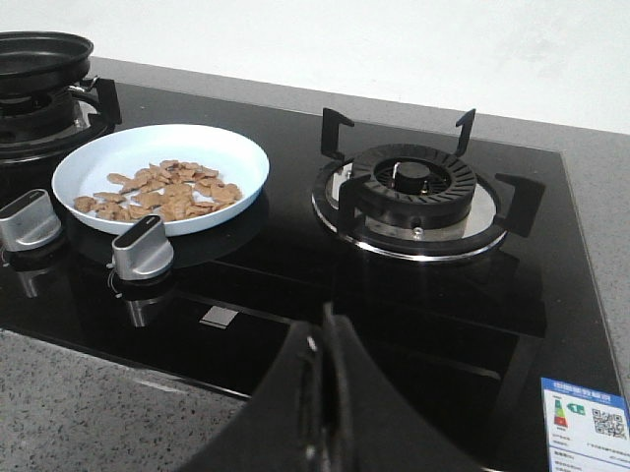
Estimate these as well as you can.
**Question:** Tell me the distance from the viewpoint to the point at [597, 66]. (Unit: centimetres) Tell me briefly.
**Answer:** The point at [597, 66] appears at a camera distance of 59.6 cm.

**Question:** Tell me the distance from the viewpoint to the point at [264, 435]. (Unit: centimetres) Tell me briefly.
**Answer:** The point at [264, 435] appears at a camera distance of 7.0 cm.

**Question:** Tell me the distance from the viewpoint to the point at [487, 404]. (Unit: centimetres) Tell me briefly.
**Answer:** The point at [487, 404] appears at a camera distance of 27.5 cm.

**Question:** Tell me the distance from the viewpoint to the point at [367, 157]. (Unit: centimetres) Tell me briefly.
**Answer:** The point at [367, 157] appears at a camera distance of 45.0 cm.

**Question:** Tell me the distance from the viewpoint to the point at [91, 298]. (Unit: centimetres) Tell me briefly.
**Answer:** The point at [91, 298] appears at a camera distance of 33.0 cm.

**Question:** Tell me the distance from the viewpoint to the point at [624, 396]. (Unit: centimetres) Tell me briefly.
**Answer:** The point at [624, 396] appears at a camera distance of 28.2 cm.

